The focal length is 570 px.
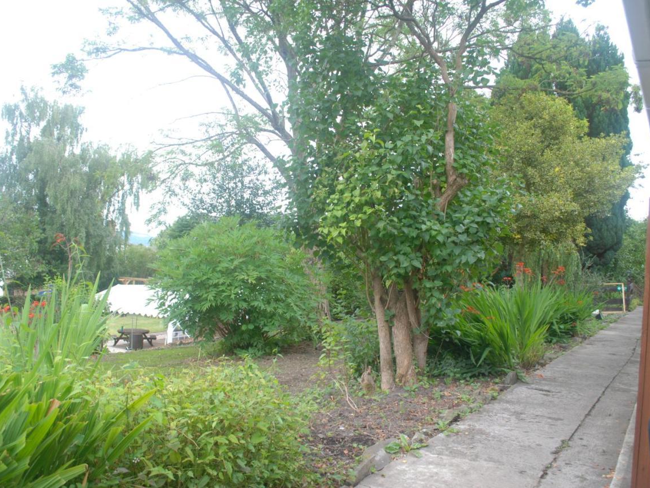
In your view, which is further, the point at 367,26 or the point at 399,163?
the point at 367,26

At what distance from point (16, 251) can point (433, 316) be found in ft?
48.5

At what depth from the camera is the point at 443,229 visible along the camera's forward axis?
18.2 ft

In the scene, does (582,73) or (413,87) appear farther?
(582,73)

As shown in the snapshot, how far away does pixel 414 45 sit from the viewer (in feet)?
34.4

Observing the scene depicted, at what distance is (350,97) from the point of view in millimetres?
6582

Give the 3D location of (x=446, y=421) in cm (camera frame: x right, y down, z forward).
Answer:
(103, 150, 480)

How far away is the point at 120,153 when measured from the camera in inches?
769

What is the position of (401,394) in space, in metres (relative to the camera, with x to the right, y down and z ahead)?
(0.76, 1.50, 5.66)

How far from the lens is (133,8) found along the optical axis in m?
14.0

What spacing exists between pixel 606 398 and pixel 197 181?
1488 centimetres

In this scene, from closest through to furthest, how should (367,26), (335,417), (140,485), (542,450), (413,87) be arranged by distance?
1. (140,485)
2. (542,450)
3. (335,417)
4. (413,87)
5. (367,26)

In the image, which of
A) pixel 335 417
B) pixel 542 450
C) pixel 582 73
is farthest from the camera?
pixel 582 73

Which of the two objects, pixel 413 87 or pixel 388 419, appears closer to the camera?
pixel 388 419

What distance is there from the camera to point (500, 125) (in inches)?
271

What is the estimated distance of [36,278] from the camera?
27945 millimetres

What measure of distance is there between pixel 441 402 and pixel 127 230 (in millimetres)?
27841

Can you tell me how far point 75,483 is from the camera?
234 centimetres

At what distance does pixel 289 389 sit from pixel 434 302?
85.2 inches

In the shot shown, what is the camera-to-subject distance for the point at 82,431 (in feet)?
8.11

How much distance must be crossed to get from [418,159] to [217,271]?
188 inches

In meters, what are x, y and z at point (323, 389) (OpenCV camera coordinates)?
(-0.01, 1.60, 6.23)

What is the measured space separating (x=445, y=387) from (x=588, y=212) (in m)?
12.1
